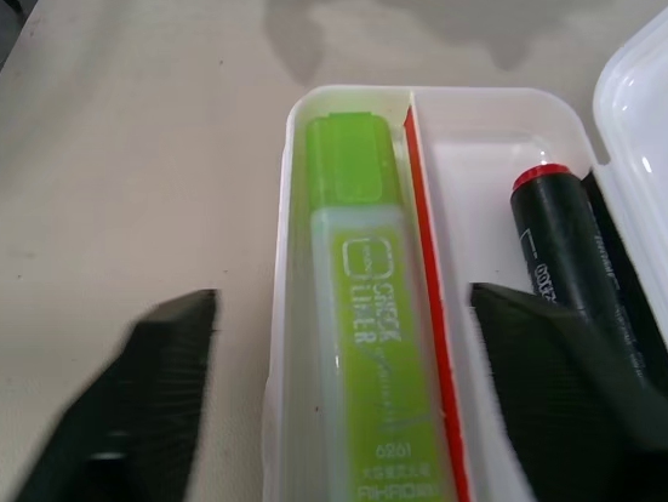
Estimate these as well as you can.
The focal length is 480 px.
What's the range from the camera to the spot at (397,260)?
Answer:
~120 millimeters
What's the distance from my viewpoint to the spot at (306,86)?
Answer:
~174 millimeters
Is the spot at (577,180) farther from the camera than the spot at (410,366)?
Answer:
yes
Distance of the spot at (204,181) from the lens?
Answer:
~151 millimeters
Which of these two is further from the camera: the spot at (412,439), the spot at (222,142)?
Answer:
the spot at (222,142)
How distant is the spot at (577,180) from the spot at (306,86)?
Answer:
~95 millimeters
